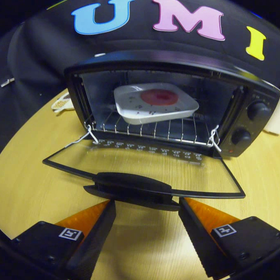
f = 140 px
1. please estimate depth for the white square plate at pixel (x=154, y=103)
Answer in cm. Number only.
26.4
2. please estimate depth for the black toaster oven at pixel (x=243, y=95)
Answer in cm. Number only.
13.6
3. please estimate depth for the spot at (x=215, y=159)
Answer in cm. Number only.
25.2
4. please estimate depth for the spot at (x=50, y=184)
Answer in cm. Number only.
22.2
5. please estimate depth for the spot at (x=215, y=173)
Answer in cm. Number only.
22.5
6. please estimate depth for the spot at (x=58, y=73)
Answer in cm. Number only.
58.8
